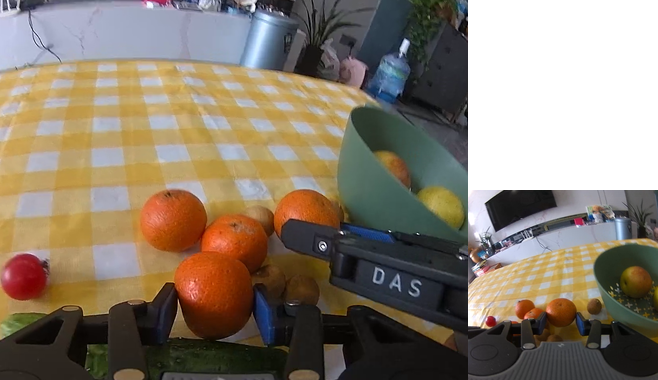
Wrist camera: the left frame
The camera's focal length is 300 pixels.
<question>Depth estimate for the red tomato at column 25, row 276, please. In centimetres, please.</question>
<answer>Approx. 13.4 centimetres.</answer>
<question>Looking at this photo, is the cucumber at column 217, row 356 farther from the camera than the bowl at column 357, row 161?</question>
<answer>No.</answer>
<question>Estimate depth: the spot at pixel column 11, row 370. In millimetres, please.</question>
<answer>Approx. 45 millimetres.</answer>
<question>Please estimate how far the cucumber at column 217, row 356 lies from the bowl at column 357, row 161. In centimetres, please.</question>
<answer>Approx. 18.7 centimetres.</answer>
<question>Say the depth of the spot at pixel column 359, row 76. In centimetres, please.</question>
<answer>Approx. 197.9 centimetres.</answer>
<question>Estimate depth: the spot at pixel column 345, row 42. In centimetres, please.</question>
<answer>Approx. 210.8 centimetres.</answer>
